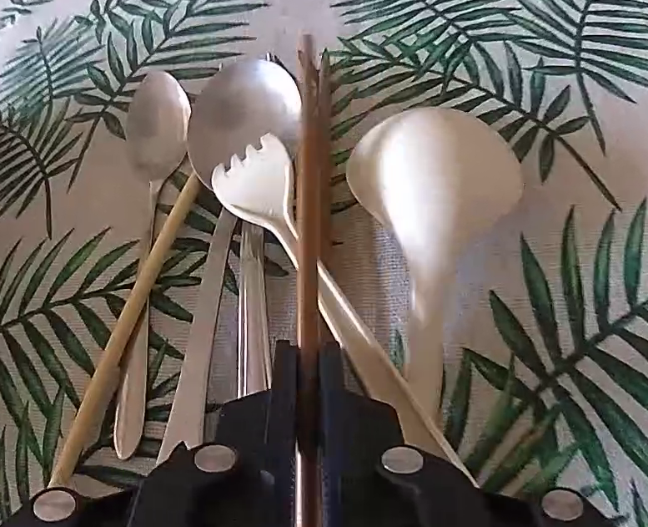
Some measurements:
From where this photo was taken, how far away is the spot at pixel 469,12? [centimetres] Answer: ~19.8 cm
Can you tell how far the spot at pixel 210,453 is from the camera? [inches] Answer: ~3.2 in
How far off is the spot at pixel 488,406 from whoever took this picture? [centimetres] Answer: ~12.5 cm
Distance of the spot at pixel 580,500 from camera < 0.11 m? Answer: yes
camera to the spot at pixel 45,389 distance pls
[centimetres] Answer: ~14.9 cm
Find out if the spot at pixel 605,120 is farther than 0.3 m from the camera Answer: no
